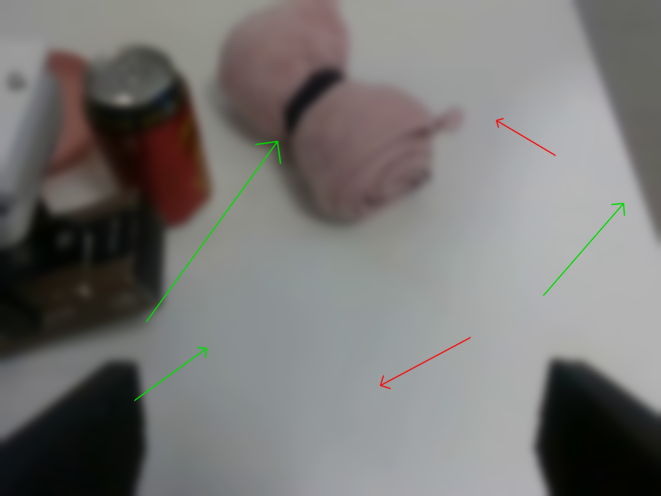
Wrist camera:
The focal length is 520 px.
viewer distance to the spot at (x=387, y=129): 399 millimeters
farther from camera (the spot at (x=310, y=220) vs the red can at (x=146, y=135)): the spot at (x=310, y=220)
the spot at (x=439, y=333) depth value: 387 millimeters
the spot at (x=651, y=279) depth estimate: 416 millimeters
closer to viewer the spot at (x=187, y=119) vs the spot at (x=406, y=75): the spot at (x=187, y=119)
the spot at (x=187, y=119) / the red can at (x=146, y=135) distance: 35 millimeters
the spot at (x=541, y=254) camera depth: 436 millimeters
